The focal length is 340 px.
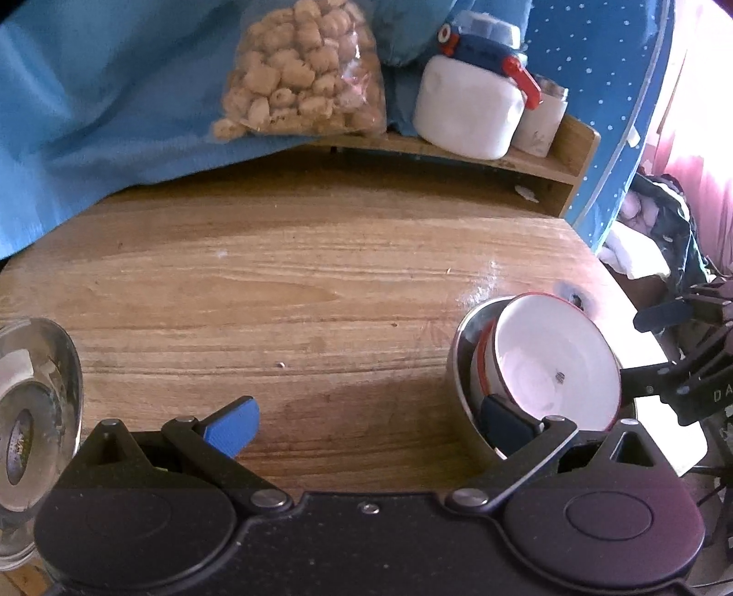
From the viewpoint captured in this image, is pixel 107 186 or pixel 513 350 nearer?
pixel 513 350

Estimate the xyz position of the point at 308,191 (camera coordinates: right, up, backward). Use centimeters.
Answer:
(-6.3, 11.5, -35.7)

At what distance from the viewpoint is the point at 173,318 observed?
0.703 ft

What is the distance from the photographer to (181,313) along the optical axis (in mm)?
219

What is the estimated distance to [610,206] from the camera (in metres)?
0.49

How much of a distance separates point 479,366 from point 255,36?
0.32 meters

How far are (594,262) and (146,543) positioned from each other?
1.527 ft

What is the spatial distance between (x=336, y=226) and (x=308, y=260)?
59mm

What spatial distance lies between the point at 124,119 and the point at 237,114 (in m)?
0.18

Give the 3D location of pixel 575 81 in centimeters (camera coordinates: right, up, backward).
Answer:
(31.0, 33.1, -36.8)

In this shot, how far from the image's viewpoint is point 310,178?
1.243 feet

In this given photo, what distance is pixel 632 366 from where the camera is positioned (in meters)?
0.25

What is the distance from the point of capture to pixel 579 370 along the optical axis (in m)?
0.16

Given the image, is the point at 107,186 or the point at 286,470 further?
the point at 107,186

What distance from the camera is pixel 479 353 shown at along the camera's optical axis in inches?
6.33

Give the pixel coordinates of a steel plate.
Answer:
(31, 404)

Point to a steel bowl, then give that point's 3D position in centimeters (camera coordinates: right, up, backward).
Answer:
(463,349), at (4.9, -2.6, -16.8)

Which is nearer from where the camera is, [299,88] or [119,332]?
[119,332]

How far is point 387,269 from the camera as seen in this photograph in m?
0.28
